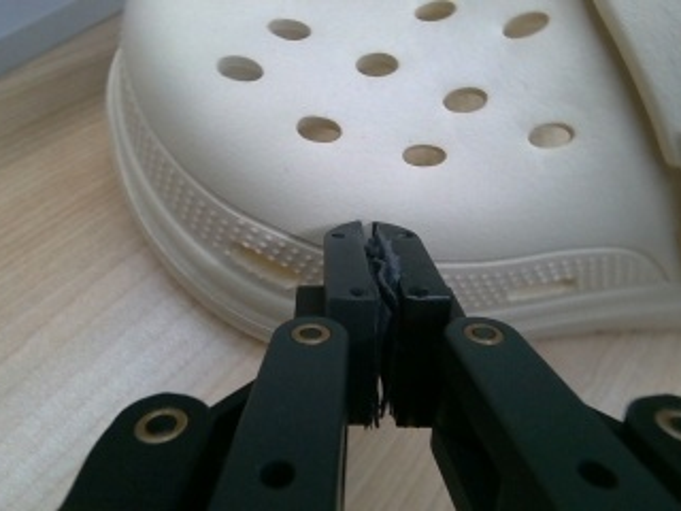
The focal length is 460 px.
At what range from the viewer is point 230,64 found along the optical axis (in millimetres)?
120

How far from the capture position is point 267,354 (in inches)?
2.71

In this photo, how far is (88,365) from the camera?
0.13 meters

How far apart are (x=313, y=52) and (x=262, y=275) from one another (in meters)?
0.06

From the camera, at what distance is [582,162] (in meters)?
0.13

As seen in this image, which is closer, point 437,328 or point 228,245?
point 437,328

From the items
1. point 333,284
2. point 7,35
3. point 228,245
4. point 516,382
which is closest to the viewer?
point 516,382

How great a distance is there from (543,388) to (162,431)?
0.165ft

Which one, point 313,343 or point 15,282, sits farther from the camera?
point 15,282

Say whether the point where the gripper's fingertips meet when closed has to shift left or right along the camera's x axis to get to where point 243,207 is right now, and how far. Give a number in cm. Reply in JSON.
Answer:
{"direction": "left", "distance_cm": 3.0}

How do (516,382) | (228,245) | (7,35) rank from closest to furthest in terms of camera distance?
1. (516,382)
2. (228,245)
3. (7,35)

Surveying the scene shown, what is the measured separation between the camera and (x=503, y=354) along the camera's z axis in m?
0.07

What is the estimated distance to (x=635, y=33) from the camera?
125mm

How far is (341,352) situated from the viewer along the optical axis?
0.227 ft

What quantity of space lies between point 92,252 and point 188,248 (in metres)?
0.03

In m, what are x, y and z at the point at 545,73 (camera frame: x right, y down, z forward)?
(0.054, -0.048, 0.123)

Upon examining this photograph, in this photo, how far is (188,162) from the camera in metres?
0.12

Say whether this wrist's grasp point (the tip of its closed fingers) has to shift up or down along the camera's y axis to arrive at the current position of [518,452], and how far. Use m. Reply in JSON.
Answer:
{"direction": "down", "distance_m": 0.020}

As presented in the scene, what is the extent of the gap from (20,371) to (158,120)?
0.261 ft

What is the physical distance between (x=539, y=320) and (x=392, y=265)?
0.07 metres

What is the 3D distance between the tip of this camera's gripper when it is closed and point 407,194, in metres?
0.02

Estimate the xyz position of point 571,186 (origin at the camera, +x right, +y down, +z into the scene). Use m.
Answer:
(0.063, -0.019, 0.129)

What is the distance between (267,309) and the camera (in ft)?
0.41

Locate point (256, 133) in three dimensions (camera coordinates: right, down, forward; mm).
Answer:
(-21, -31, 116)

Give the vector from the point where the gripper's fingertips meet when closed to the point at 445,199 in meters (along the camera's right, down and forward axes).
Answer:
(0.020, -0.016, 0.001)

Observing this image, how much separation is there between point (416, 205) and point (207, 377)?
0.255ft
